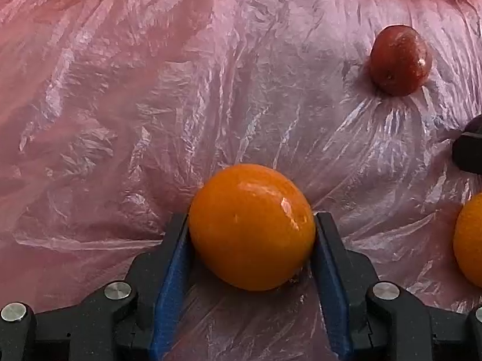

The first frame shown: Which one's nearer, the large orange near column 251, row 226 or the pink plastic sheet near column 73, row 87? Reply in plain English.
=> Looking at the large orange near column 251, row 226 and the pink plastic sheet near column 73, row 87, what sits nearer the lens is the large orange.
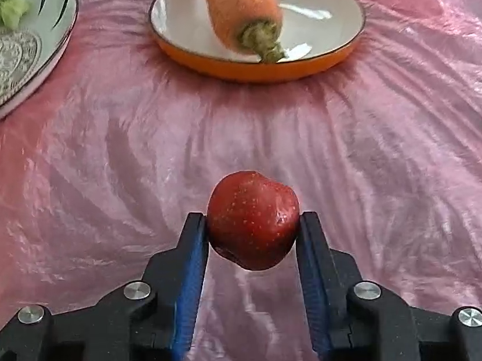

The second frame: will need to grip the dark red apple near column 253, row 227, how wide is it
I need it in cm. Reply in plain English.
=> The real width of the dark red apple near column 253, row 227 is roughly 3.0 cm.
